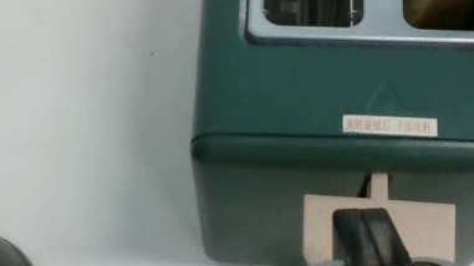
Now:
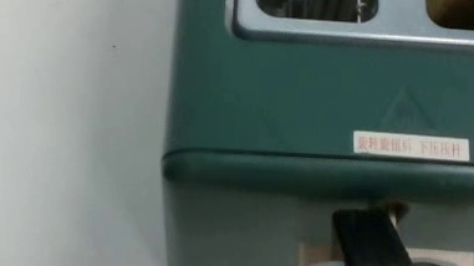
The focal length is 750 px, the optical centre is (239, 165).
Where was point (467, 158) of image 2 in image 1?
[435, 134]
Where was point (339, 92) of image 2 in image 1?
[331, 84]
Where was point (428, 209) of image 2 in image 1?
[409, 177]
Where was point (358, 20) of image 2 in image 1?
[351, 25]
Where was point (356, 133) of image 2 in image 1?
[345, 116]
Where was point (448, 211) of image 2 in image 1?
[425, 179]
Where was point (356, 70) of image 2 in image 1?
[345, 66]
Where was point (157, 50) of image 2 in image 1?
[190, 55]
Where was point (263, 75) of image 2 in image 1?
[270, 72]
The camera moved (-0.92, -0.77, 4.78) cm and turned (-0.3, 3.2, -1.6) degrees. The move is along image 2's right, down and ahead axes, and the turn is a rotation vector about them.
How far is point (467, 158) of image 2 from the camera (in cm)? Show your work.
Match in image 1: (435, 134)
Lens distortion: small
Corrected for the turn = (435, 134) rotated by (0.3, -3.2, 1.6) degrees = (392, 135)
Shift in x = 392 - 467 = -75 px
Pixels from centre = 392 - 239 = 153 px
Depth = (focal length * move right - pixels from centre * move ahead) / shift = (750 * (-0.92) - 153 * 4.78) / (-75) = (-690 - 731.34) / (-75) = -1421.34 / (-75) = 19.0 cm
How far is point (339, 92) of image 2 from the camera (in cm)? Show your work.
Match in image 1: (331, 84)
Lens distortion: small
Corrected for the turn = (331, 84) rotated by (0.3, -3.2, 1.6) degrees = (291, 82)
Shift in x = 291 - 339 = -48 px
Pixels from centre = 291 - 239 = 52 px
Depth = (focal length * move right - pixels from centre * move ahead) / shift = (750 * (-0.92) - 52 * 4.78) / (-48) = (-690 - 248.56) / (-48) = -938.56 / (-48) = 19.6 cm
